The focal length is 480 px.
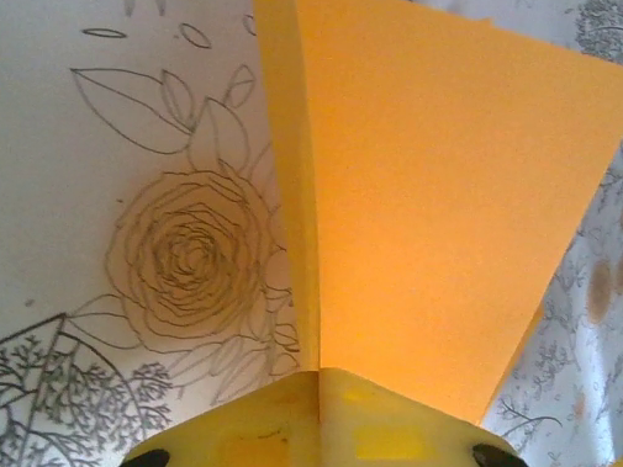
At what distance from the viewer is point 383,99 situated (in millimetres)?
124

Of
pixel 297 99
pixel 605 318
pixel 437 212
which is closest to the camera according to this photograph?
pixel 297 99

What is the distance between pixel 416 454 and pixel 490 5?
16.2 centimetres

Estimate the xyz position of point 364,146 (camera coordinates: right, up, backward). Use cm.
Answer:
(1.4, 2.3, -12.6)

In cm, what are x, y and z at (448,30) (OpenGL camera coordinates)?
(3.6, 5.4, -12.5)

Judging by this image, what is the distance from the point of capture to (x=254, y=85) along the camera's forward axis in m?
0.112

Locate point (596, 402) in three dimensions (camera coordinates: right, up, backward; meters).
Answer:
(0.178, -0.105, -0.300)

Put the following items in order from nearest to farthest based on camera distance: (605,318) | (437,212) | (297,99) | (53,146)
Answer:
(53,146) → (297,99) → (437,212) → (605,318)

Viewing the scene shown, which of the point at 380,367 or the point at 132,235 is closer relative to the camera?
the point at 132,235

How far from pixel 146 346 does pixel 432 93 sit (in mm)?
95

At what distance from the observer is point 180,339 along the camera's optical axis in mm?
108

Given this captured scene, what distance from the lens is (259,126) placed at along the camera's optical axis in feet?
0.376

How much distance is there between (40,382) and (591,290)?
0.278m

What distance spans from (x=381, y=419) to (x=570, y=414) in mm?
254

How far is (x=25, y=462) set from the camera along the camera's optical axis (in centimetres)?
9.1

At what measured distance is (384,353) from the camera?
14.8 cm

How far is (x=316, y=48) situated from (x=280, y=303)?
65 mm

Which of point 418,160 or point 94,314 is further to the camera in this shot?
point 418,160

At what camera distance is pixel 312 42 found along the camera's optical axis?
11.7cm

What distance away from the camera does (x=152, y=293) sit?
4.04 inches

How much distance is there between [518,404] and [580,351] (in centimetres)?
7.1

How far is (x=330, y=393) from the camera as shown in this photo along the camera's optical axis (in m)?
0.080
